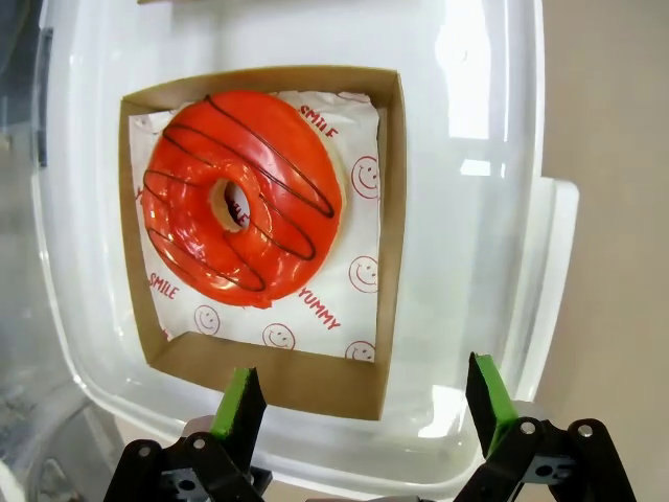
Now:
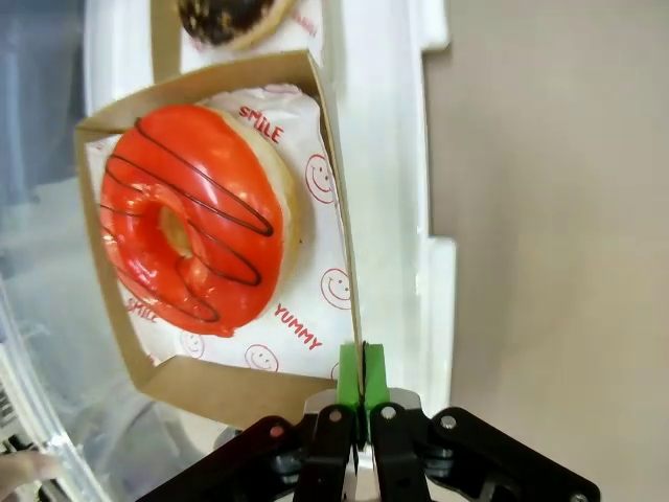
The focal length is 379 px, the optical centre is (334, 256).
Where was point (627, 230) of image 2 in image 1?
out of view
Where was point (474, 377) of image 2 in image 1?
[542, 381]
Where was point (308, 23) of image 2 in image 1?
out of view
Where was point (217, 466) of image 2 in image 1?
on the gripper
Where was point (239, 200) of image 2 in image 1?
moved
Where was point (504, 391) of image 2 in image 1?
[573, 399]
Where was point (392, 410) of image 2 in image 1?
on the gripper
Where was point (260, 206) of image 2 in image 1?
moved
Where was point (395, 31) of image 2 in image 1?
out of view
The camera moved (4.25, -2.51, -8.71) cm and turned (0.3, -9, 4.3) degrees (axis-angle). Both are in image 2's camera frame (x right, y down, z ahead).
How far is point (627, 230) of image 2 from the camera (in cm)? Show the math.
Match in image 1: out of view, so can't triangulate
Depth by eye ≈ 17.2 cm
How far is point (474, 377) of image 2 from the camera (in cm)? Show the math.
Match in image 1: (542, 381)
Lens distortion: too large to triangulate
Depth by eye ≈ 23.6 cm
